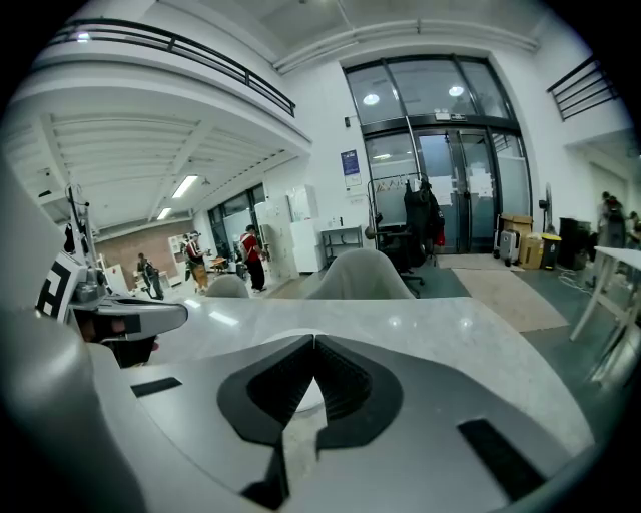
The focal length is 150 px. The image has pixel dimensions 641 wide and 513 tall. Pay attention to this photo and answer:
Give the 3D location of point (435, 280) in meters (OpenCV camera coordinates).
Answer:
(1.576, 0.260, 1.700)

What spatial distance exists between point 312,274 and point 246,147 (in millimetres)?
2712

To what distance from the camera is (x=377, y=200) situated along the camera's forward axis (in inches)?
102.13

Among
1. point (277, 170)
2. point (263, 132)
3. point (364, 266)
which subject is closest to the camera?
point (364, 266)

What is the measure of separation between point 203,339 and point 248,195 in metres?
4.39

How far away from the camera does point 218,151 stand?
2.09 meters

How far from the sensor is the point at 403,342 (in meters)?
0.22

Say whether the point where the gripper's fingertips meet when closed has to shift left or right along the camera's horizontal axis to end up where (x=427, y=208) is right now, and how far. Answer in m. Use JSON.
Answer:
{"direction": "right", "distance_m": 1.124}

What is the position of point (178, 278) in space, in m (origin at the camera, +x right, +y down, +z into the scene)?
(-4.474, 0.566, 3.873)

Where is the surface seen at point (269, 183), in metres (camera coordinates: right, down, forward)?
(-1.099, -1.803, 3.241)

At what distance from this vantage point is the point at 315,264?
9.178 ft

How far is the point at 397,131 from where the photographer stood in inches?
84.73

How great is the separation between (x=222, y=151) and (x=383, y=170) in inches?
118.57

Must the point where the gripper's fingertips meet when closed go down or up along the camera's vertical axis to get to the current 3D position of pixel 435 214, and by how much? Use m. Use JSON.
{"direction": "up", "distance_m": 0.753}

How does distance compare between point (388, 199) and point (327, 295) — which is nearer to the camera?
point (327, 295)

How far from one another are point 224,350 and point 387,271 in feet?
1.97

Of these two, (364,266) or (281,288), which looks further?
(281,288)

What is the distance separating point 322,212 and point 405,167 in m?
1.84

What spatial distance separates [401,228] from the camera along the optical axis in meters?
2.55

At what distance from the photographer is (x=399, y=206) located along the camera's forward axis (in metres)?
2.46

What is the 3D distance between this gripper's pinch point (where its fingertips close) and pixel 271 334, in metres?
0.24

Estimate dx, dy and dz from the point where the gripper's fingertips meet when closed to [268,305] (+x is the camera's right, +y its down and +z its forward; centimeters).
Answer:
(-13.5, 7.9, 32.0)

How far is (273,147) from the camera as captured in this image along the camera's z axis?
256.5 centimetres

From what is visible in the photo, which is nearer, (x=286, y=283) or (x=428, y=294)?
(x=428, y=294)

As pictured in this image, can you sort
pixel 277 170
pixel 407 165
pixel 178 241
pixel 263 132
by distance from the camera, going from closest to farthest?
pixel 263 132
pixel 407 165
pixel 277 170
pixel 178 241

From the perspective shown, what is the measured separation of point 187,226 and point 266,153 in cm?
389.0

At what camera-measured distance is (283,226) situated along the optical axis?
2963mm
